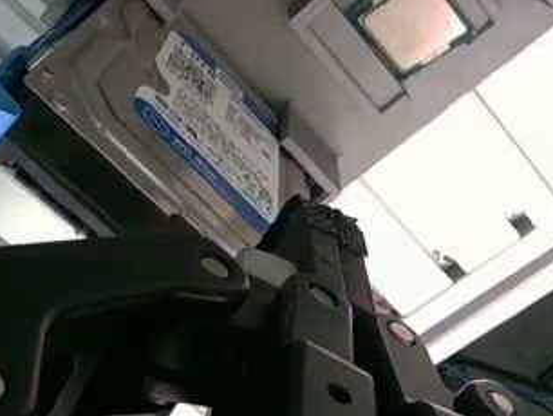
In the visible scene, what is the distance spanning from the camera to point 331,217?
16.0 cm

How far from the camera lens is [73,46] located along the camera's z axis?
0.190 metres

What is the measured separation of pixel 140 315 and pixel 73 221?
84 mm

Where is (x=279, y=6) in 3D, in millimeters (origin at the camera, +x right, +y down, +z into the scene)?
(1, -80, 297)

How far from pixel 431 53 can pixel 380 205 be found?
80 millimetres

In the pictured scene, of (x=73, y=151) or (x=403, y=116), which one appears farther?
(x=403, y=116)

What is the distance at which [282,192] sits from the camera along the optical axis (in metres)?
0.259

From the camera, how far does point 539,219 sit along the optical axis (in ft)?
1.144

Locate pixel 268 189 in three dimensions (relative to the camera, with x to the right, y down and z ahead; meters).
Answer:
(-0.003, -0.006, 0.245)

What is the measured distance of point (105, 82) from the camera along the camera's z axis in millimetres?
191

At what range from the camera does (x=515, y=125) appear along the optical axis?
12.94 inches

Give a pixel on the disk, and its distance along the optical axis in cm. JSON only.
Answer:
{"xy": [163, 127], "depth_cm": 20.4}

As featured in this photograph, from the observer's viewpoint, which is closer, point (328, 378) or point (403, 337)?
point (328, 378)

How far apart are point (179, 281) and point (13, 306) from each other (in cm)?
2.7

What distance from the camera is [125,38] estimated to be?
225 millimetres

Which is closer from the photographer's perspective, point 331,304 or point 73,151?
point 331,304

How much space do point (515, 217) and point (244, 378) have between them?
10.71 inches

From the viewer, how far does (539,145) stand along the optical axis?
0.332m
